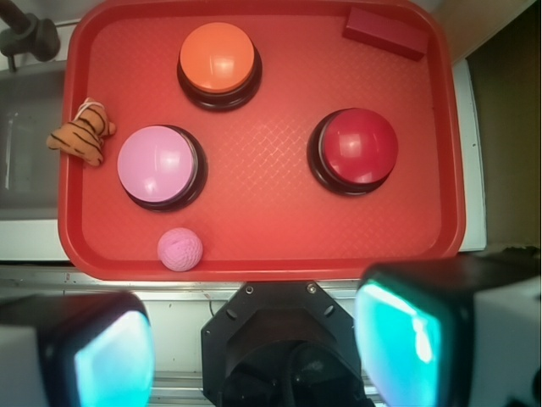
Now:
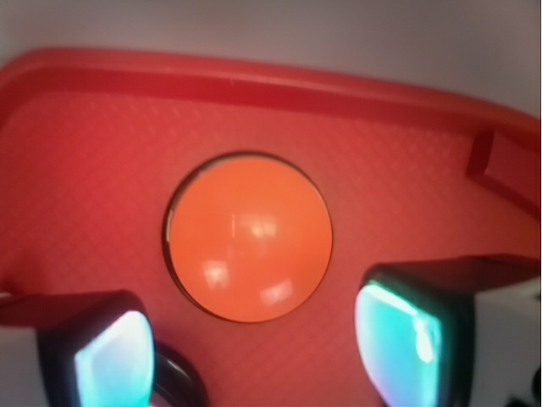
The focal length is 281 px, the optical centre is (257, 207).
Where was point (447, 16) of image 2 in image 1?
out of view
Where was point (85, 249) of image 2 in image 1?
[140, 89]
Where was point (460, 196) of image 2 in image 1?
[340, 46]
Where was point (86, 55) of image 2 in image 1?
out of view
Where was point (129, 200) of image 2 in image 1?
[160, 64]
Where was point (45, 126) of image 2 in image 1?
[116, 36]
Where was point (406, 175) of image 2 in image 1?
[306, 38]
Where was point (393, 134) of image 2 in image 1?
[296, 19]
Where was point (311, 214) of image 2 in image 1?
[244, 43]
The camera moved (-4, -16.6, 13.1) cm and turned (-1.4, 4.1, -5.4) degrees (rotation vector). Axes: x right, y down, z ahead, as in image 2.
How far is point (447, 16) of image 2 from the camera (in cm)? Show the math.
Same point in image 1: out of view, so can't triangulate
Estimated depth ≈ 11.0 cm
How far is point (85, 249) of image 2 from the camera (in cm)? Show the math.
Same point in image 1: (140, 89)
Lens distortion: small
With the camera's turn undone = (140, 89) rotated by (1.4, -4.1, 5.4) degrees = (127, 65)
Parallax in y = 65 - 249 = -184 px
Pixels from centre = 65 - 207 = -142 px
Depth = (focal length × move down - pixels from centre × move ahead) / parallax = (281 × (-16.6) - (-142) × 13.1) / (-184) = (-4664.6 - (-1860.2)) / (-184) = -2804.4 / (-184) = 15.2 cm
